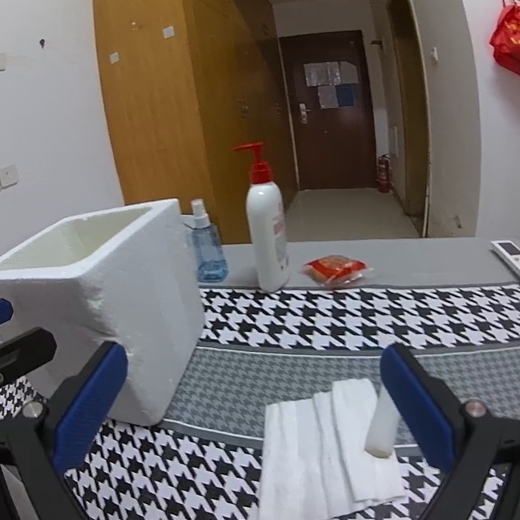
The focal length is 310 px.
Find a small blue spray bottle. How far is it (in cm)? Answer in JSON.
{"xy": [212, 266], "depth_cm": 47.2}
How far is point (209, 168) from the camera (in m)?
1.464
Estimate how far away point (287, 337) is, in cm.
33.3
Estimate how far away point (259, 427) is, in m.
0.230
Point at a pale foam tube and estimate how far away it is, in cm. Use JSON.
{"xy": [381, 437], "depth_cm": 18.5}
